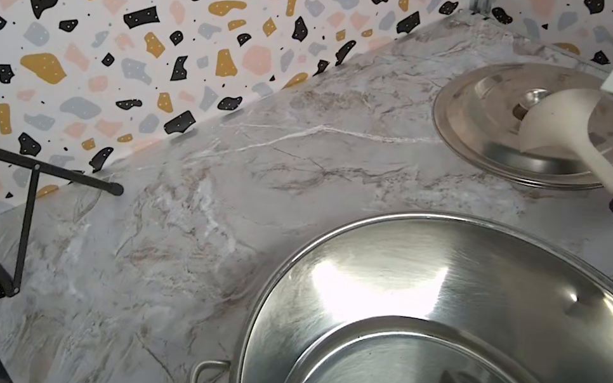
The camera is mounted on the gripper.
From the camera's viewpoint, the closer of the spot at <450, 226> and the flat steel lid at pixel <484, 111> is the spot at <450, 226>.
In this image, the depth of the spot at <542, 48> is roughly 77.4 centimetres.
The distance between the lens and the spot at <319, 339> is 44.7 centimetres.
